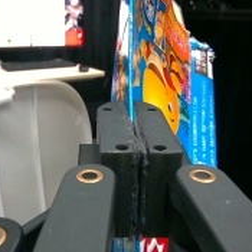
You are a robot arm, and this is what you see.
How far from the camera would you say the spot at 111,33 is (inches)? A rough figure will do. roughly 100 in
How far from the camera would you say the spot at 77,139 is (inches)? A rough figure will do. roughly 8 in
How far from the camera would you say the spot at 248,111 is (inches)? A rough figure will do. roughly 52 in
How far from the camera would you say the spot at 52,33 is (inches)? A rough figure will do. roughly 81 in
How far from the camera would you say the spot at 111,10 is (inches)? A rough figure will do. roughly 98 in
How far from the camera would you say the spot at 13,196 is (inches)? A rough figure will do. roughly 7 in
